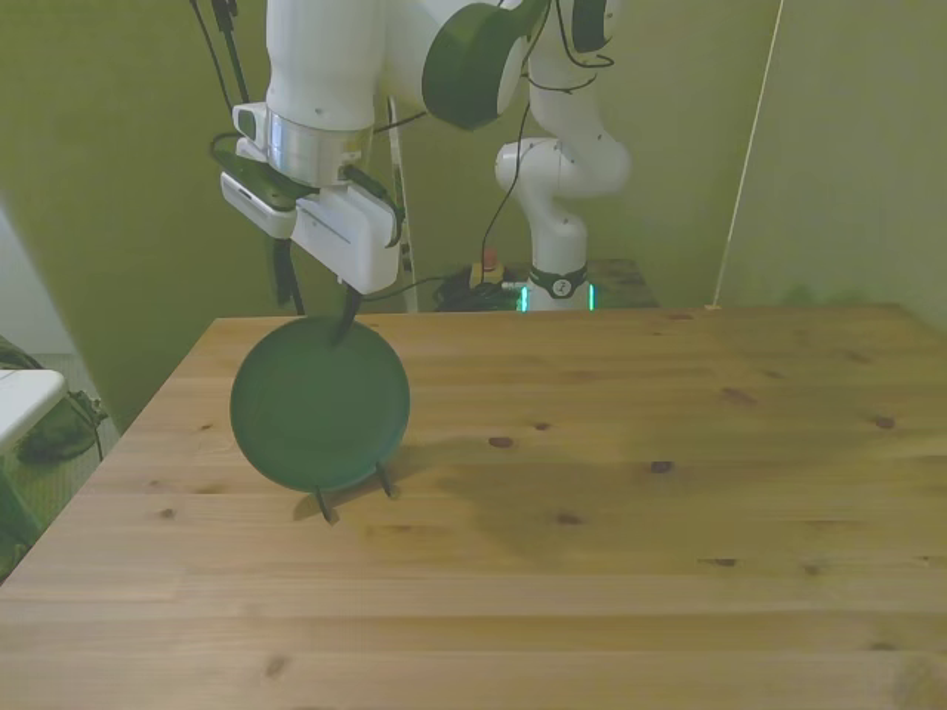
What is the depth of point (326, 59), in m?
0.412
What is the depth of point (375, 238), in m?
0.473
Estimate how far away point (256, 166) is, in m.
0.543
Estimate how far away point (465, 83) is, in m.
0.457
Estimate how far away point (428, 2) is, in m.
0.455
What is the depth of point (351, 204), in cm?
46.9
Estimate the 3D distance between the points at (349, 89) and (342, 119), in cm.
2.2
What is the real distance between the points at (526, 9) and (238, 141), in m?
0.284
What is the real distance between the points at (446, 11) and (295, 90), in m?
0.135
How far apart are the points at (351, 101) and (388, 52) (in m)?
0.061
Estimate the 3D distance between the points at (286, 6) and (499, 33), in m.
0.160
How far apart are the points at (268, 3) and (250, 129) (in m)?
0.113
